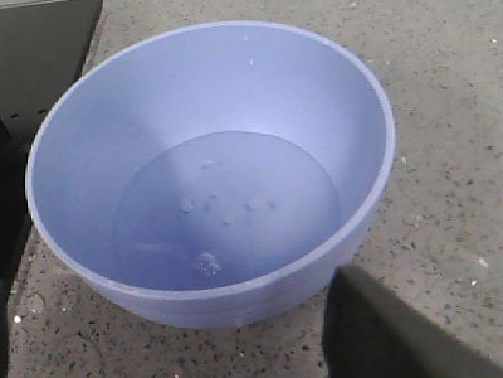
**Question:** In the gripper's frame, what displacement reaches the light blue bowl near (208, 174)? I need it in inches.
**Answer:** right: 0.9 inches, down: 2.0 inches and forward: 7.5 inches

